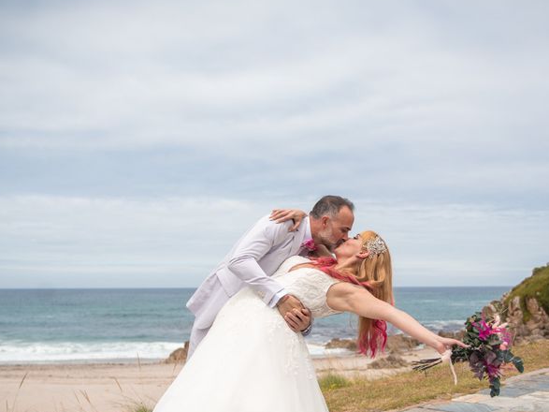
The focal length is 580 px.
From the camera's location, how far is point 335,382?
10.2 meters

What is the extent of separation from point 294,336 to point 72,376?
22.1 meters

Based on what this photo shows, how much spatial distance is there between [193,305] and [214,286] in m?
0.32

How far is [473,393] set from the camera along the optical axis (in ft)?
24.5

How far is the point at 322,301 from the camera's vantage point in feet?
12.0

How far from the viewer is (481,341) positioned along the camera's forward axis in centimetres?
353

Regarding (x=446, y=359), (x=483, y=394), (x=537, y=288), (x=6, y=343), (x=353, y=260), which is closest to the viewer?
(x=446, y=359)

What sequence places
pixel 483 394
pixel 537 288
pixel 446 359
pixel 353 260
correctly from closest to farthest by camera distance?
pixel 446 359, pixel 353 260, pixel 483 394, pixel 537 288

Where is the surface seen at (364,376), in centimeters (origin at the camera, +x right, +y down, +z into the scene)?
(182, 346, 1158)

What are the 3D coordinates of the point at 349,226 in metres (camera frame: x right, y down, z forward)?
(0.52, 0.14, 3.99)

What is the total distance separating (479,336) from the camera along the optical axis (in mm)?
3525

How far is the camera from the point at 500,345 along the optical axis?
3.48 metres

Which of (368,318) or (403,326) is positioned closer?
(403,326)

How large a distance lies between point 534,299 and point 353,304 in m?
24.2

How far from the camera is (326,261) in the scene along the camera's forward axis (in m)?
3.85

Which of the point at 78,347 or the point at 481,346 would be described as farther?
the point at 78,347

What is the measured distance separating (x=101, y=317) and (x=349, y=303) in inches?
2641

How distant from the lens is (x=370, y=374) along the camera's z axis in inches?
545

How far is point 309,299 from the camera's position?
369 cm

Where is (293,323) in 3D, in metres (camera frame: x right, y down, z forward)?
(0.12, 0.75, 3.70)

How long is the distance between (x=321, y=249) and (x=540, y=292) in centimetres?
2387

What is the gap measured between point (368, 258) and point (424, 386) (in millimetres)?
5605
